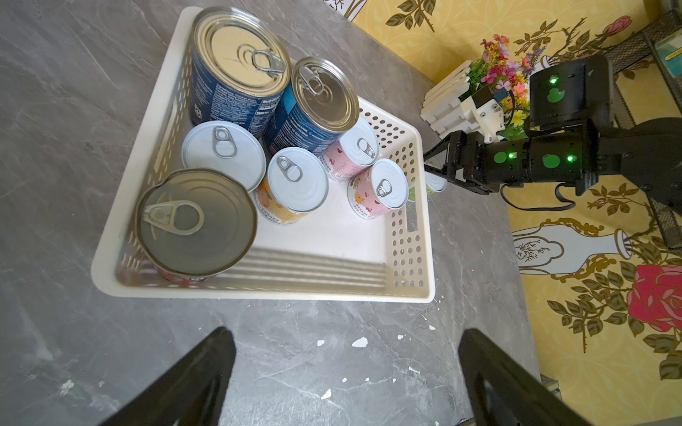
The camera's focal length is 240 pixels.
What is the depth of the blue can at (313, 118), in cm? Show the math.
True size ~ 9.8 cm
Opposite edges: (301, 147), (337, 67)
Apparent size = sqrt((337 - 301)**2 + (147 - 67)**2) = 88 px
Distance = focal length * true size / apparent size = 240 * 9.8 / 88 = 26.7 cm
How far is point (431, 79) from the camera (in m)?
0.655
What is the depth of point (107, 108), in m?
0.244
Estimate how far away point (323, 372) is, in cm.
29.7
